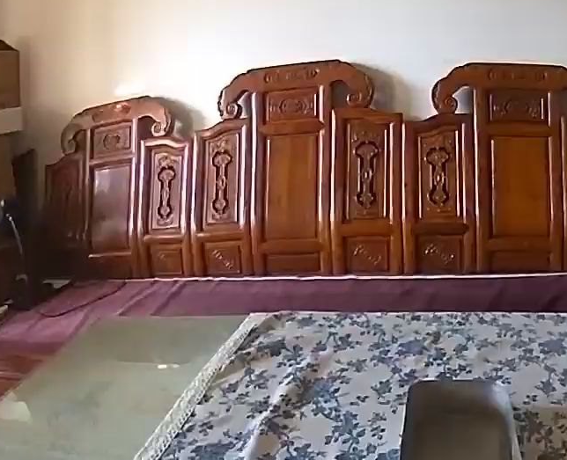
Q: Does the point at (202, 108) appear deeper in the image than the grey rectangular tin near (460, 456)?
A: yes
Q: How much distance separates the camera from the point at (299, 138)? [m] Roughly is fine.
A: 1.8 meters
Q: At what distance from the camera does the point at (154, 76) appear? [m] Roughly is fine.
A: 1.9 meters
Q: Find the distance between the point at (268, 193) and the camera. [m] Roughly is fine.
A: 1.8 meters
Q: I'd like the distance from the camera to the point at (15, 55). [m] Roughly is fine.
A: 2.1 meters
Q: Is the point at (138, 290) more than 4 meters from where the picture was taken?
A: no
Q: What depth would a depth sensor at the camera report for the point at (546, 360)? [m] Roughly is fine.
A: 0.7 meters
